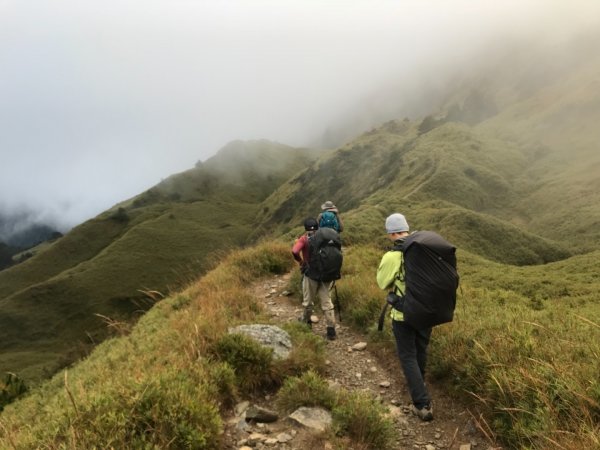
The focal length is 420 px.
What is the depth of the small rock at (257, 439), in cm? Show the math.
Edges: (247, 438), (266, 438)
Actual size ~ 23.3 cm
Size in pixels = 266 - 247 = 19 px
Depth = focal length * actual size / size in pixels = 420 * 23.3 / 19 = 515.1 cm
